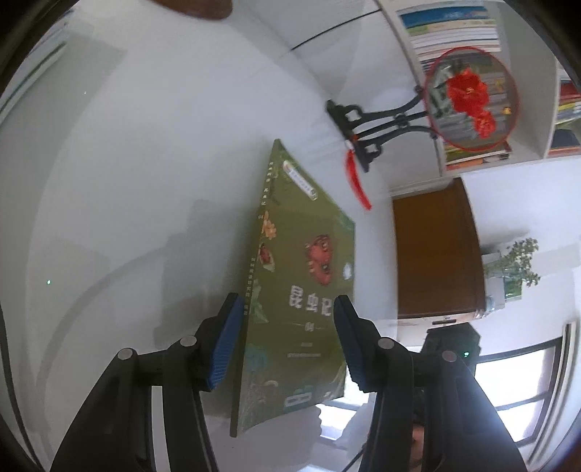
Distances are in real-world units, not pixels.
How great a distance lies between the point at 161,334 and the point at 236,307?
0.140 ft

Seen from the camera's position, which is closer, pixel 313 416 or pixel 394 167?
pixel 313 416

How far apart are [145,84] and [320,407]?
12.38 inches

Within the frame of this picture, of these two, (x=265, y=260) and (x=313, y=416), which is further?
(x=313, y=416)

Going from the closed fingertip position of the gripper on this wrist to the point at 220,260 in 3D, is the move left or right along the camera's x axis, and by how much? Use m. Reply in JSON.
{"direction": "left", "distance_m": 0.040}

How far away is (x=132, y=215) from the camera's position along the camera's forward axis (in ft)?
0.292

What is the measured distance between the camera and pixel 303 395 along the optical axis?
15.7cm

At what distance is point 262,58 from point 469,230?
1.942 feet

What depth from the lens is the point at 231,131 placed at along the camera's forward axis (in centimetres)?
15.0

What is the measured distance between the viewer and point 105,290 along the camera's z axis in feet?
0.240

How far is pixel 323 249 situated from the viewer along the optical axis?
215 millimetres

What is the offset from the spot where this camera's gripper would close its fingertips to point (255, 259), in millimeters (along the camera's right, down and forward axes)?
(-21, -23, 12)

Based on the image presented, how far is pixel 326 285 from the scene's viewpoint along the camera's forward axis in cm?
20.8

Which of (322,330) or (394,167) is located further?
(394,167)

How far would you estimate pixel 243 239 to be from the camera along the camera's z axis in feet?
0.478

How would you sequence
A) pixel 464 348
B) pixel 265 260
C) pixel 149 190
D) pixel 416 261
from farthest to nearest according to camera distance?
pixel 416 261 → pixel 464 348 → pixel 265 260 → pixel 149 190

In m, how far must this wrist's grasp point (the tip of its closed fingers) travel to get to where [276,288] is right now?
0.025

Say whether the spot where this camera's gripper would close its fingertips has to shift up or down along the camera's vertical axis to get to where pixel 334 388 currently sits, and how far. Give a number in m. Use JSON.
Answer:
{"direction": "down", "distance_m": 0.119}

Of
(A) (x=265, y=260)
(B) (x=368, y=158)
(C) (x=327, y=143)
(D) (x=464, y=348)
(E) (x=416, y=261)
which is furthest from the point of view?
(E) (x=416, y=261)

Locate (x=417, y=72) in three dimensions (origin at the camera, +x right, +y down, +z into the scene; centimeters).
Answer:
(23.3, -30.5, 26.2)

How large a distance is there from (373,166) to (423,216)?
0.222 m

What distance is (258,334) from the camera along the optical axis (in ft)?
0.433

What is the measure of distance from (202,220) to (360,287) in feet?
0.813

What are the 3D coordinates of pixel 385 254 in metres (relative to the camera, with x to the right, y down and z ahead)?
(0.206, 0.028, 0.442)

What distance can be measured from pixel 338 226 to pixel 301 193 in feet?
0.236

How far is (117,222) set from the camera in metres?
0.082

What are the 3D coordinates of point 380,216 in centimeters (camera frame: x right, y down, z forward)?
(20.1, -5.4, 45.4)
